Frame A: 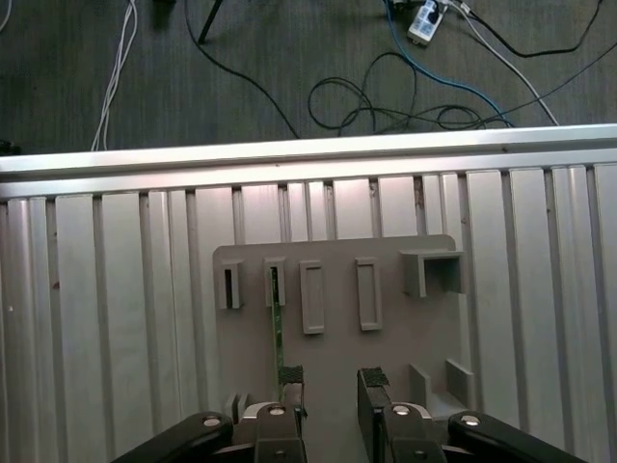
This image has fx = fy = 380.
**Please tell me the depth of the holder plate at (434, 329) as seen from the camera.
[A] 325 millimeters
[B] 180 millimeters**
A

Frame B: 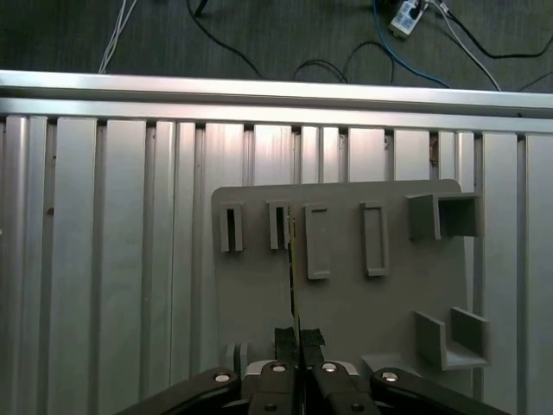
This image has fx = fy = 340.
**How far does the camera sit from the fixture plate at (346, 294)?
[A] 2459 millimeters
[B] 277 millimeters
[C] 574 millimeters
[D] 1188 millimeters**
B

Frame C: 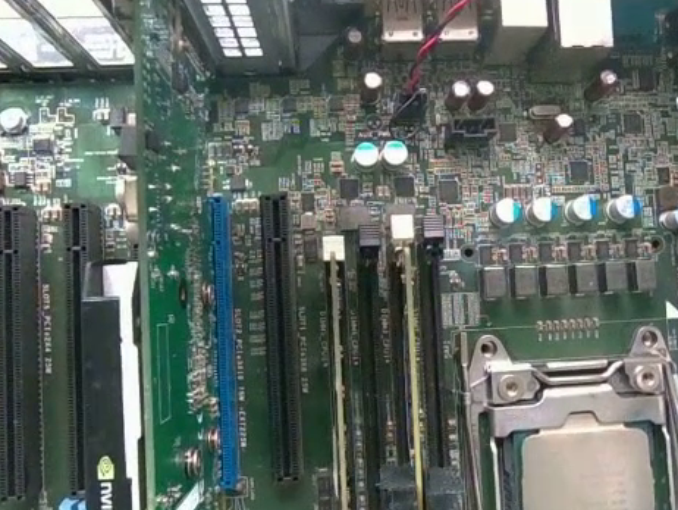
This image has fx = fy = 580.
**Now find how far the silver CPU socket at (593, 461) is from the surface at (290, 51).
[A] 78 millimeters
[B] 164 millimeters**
B

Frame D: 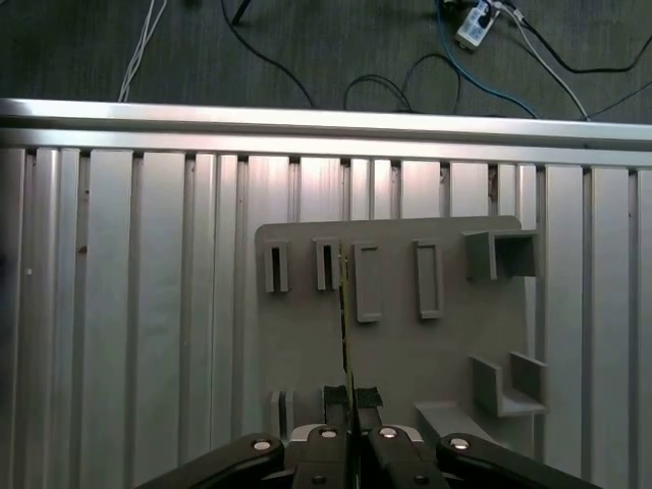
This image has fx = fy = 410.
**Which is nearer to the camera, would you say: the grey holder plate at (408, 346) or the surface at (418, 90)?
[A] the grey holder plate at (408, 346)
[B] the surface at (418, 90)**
A

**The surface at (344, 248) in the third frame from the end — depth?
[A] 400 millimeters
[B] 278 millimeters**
B

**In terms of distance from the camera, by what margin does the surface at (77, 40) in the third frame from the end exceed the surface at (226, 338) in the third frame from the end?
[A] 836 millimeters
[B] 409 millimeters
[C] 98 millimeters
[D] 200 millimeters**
A

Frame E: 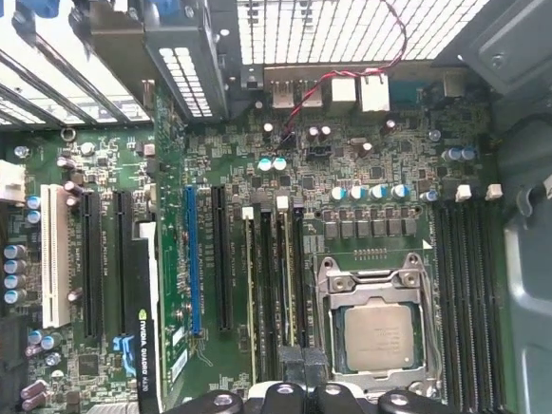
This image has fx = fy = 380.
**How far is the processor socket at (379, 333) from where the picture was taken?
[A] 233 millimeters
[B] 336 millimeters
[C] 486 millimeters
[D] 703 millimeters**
A

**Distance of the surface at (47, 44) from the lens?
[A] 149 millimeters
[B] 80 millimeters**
A

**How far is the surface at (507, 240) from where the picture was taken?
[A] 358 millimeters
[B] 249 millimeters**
B

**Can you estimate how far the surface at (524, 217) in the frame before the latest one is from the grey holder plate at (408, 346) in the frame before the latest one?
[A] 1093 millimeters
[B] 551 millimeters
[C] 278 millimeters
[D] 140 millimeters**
D

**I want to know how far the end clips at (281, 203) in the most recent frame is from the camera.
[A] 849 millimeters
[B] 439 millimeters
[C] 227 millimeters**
C

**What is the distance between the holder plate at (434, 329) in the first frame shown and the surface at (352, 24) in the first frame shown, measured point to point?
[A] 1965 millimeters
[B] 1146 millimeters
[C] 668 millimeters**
B

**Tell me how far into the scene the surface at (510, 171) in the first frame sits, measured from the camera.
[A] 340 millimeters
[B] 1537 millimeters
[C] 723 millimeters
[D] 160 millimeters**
A

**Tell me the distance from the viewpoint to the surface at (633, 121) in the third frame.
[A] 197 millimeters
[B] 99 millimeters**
A

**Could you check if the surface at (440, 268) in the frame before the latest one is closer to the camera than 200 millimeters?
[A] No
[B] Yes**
A

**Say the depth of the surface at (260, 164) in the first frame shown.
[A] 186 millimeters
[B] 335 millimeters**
B

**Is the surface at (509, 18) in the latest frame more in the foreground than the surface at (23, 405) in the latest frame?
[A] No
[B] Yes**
B

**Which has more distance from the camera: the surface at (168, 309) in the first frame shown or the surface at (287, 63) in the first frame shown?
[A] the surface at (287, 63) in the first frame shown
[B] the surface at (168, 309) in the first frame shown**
A

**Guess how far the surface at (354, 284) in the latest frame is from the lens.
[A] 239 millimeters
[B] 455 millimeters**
A

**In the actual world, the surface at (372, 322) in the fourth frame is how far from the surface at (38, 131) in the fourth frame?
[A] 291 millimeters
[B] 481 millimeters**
A

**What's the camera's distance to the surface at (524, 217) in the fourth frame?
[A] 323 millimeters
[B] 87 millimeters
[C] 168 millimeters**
A

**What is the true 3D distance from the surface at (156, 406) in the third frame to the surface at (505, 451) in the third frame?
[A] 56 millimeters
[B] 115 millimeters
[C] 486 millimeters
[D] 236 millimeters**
B

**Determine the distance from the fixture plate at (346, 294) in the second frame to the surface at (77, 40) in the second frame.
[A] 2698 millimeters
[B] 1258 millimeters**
B

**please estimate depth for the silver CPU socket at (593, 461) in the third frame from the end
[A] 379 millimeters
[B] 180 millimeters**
B

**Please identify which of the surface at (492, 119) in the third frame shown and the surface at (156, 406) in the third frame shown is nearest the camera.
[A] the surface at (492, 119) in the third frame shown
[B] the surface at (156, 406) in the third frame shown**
B

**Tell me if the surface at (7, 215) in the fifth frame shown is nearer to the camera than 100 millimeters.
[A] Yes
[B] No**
B

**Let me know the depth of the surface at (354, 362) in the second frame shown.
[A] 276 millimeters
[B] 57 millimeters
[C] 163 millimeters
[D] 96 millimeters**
A

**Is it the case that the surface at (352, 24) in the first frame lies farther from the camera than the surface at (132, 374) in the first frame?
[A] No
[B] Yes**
B

